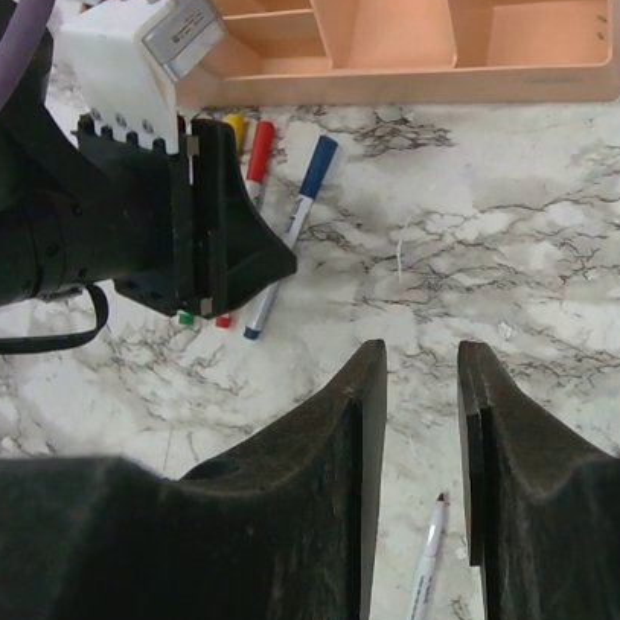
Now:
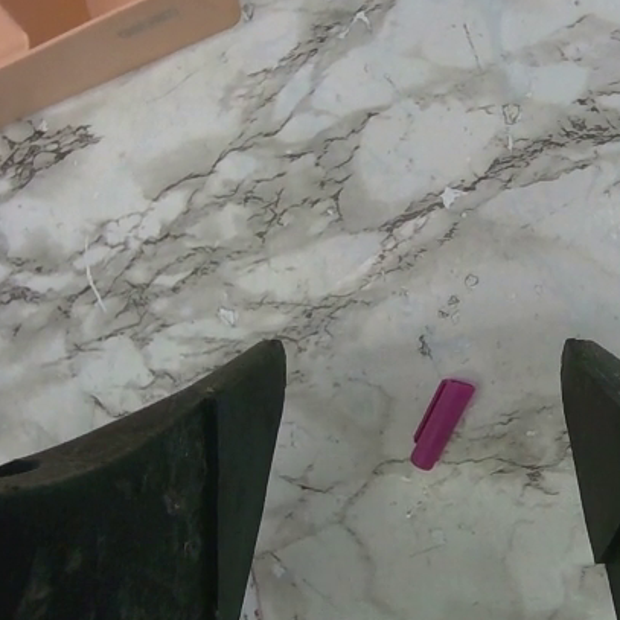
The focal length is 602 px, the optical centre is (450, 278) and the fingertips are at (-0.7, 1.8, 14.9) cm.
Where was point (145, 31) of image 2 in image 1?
[545, 84]
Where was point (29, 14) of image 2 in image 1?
[463, 40]
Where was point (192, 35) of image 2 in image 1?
[571, 96]
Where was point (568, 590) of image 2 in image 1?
out of view
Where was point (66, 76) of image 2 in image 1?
[452, 89]
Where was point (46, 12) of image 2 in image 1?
[470, 41]
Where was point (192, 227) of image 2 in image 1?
[505, 247]
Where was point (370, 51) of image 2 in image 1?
out of view
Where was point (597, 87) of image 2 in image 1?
out of view
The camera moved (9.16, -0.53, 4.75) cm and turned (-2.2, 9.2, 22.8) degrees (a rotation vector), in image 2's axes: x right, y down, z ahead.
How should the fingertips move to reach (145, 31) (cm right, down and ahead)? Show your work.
Match in image 1: (545, 84)
Lens distortion: small
Without the rotation = (545, 84) rotated by (2.2, -9.2, -22.8) degrees = (363, 56)
Shift in x = 363 - 145 = 218 px
Pixels from centre = 363 - 450 = -87 px
Depth = (focal length * move right - pixels from centre * move ahead) / shift = (602 * 9.16 - (-87) * 4.75) / 218 = (5514.32 - (-413.25)) / 218 = 5927.57 / 218 = 27.2 cm
Right of the camera ~ -14.0 cm
Down from the camera ~ -11.3 cm
From the fingertips = (right, down, depth) - fingertips = (-14.0, -11.3, 27.2) - (-0.7, 1.8, 14.9) = (-13.3, -13.1, 12.3) cm
Between the fingers? no
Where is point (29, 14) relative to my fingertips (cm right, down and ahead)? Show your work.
Match in image 1: (463, 40)
Lens distortion: small
Without the rotation = (463, 40) rotated by (2.2, -9.2, -22.8) degrees = (266, 41)
Shift in x = 266 - 29 = 237 px
Pixels from centre = 266 - 450 = -184 px
Depth = (focal length * move right - pixels from centre * move ahead) / shift = (602 * 9.16 - (-184) * 4.75) / 237 = (5514.32 - (-874)) / 237 = 6388.32 / 237 = 27.0 cm
Right of the camera ~ -19.2 cm
Down from the camera ~ -12.0 cm
From the fingertips = (right, down, depth) - fingertips = (-19.2, -12.0, 27.0) - (-0.7, 1.8, 14.9) = (-18.5, -13.8, 12.1) cm
Between the fingers? no
